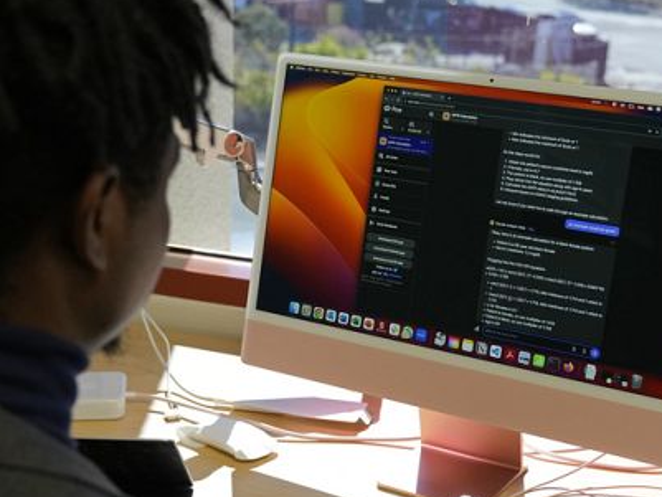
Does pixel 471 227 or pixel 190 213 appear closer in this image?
pixel 471 227

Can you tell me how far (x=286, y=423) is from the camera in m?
1.68

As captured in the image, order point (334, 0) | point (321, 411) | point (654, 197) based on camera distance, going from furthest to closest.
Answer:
point (334, 0), point (321, 411), point (654, 197)

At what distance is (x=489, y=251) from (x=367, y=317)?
0.18 m

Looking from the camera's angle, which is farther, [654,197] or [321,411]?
[321,411]

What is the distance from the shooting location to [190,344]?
197 centimetres

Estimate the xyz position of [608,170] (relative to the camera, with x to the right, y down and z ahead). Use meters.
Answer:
(0.30, -0.08, 1.38)

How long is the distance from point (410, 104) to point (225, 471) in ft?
1.63

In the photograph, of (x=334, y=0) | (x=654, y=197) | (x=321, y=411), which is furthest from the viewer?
(x=334, y=0)

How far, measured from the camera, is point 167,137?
0.85 m

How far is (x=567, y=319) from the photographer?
1.40 meters

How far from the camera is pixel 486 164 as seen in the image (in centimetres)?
144

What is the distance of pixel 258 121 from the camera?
2.22 metres

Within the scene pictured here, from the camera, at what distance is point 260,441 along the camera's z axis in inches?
62.4

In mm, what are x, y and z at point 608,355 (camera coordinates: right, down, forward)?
(307, 119, 1386)

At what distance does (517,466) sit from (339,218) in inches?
14.8

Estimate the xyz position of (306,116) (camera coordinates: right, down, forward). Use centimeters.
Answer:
(-3, -16, 154)

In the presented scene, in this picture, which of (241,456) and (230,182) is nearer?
(241,456)

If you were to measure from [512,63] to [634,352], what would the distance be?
805 millimetres

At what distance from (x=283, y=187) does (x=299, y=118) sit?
3.5 inches

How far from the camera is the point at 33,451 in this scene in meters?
0.74

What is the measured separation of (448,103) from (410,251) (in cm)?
18

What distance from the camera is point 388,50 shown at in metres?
2.12
